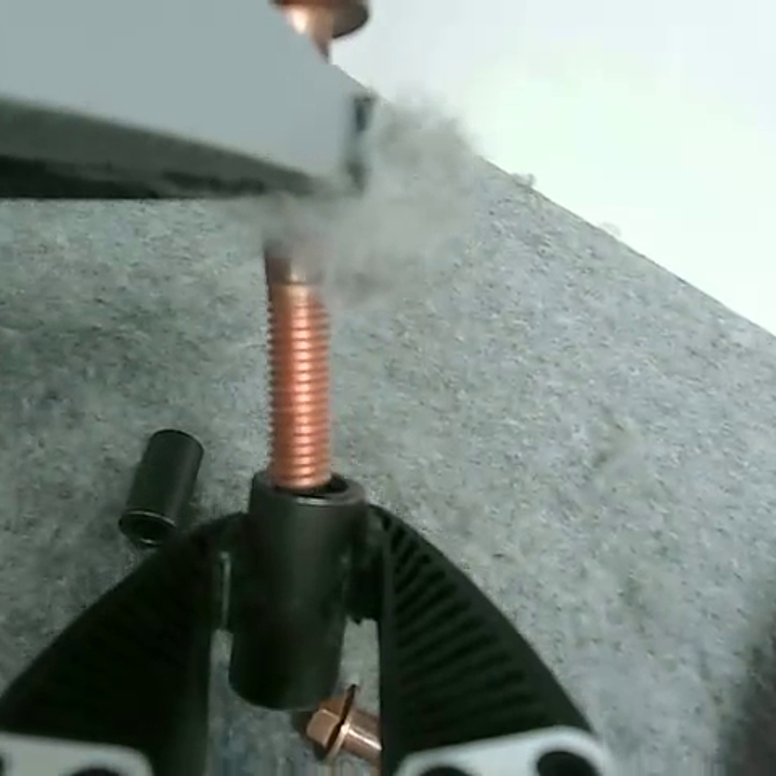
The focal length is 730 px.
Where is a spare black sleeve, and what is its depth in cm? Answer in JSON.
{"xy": [159, 484], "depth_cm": 21.1}
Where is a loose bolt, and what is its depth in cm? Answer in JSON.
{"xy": [345, 728], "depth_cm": 17.6}
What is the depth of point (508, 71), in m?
0.444
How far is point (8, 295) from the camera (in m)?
0.269
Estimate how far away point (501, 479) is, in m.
0.268
